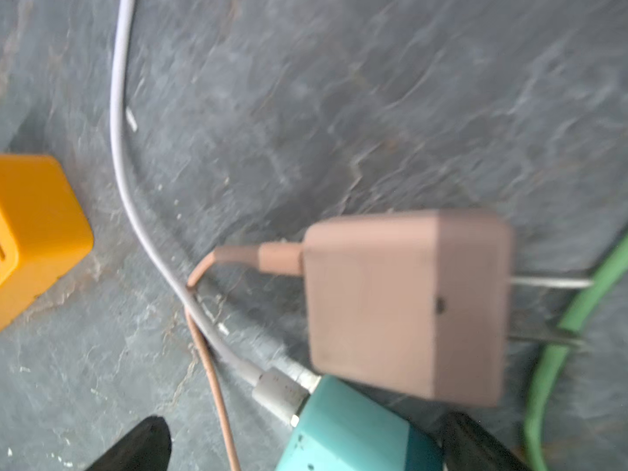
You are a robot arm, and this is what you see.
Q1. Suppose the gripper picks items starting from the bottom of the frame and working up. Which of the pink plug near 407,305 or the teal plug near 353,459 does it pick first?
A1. the teal plug

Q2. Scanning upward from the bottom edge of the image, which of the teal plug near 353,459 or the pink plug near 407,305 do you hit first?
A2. the teal plug

